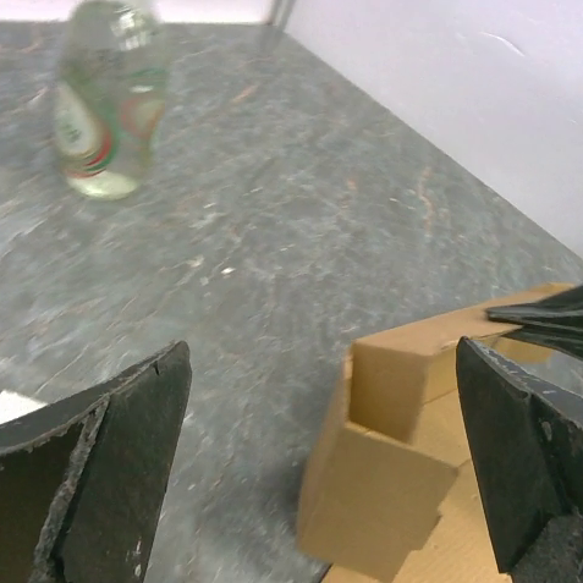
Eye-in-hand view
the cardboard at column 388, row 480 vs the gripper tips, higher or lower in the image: lower
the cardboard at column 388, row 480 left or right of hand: right
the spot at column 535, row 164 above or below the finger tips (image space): above
